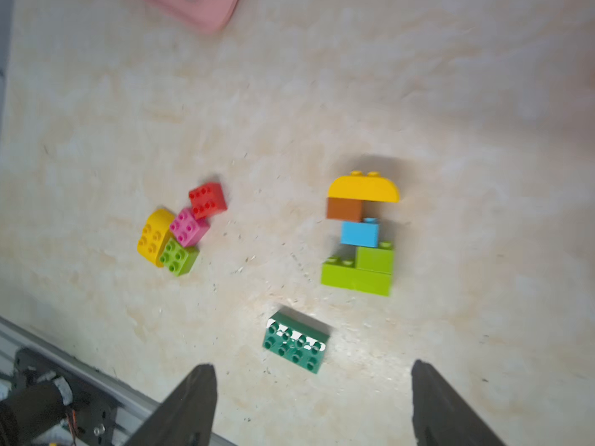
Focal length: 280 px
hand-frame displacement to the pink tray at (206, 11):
Left by 13.0 centimeters, up by 13.2 centimeters, forward by 32.8 centimeters.
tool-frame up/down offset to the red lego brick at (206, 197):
Down by 4.6 centimeters.
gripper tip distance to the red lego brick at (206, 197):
26.6 centimeters.
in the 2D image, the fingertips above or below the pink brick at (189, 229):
Below.
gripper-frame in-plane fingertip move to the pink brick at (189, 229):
Left by 14.8 centimeters, down by 7.9 centimeters.
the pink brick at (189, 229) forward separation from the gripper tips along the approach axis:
22.1 centimeters.
